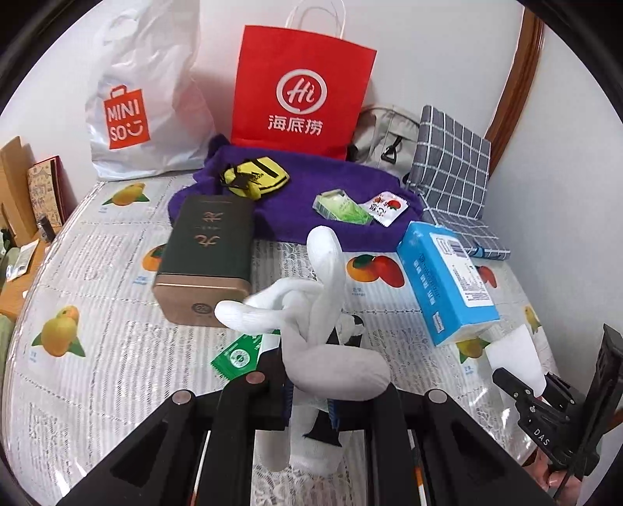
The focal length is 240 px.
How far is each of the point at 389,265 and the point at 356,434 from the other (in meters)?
0.22

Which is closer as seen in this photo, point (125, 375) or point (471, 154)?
point (125, 375)

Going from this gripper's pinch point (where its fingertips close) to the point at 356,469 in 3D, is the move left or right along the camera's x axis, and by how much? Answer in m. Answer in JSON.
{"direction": "right", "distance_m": 0.041}

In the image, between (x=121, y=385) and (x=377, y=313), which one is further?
(x=377, y=313)

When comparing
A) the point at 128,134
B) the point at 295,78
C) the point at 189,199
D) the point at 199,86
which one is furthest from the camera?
the point at 199,86

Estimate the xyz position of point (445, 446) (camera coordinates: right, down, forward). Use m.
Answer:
(0.036, 0.046, 0.042)

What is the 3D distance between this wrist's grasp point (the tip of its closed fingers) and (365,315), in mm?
138

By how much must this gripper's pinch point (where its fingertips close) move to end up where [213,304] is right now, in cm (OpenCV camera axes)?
(-7.3, -0.8, 4.7)

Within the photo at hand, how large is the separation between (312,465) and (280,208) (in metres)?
0.31

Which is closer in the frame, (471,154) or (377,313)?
(377,313)

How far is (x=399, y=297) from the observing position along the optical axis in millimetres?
280

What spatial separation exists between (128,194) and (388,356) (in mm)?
433

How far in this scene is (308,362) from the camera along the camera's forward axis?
0.233 feet

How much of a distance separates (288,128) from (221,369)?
38.9 cm

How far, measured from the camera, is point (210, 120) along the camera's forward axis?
0.34 metres

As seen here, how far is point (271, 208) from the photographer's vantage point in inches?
12.90

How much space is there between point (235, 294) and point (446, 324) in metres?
0.21

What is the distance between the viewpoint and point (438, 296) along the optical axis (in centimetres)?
24.1

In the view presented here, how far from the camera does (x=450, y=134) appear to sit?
0.36 m

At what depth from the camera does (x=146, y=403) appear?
0.462ft

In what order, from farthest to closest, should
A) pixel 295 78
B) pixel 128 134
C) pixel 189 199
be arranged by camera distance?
1. pixel 295 78
2. pixel 128 134
3. pixel 189 199

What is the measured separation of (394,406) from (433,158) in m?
0.46

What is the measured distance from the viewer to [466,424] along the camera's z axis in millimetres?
48

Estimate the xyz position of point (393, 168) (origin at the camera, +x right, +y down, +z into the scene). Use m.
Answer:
(0.177, -0.211, 0.442)

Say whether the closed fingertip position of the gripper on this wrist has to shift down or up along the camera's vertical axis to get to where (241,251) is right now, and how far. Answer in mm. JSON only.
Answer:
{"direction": "up", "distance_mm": 50}

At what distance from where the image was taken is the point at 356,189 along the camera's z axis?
0.41 m

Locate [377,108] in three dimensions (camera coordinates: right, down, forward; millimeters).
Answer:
(138, -320, 379)
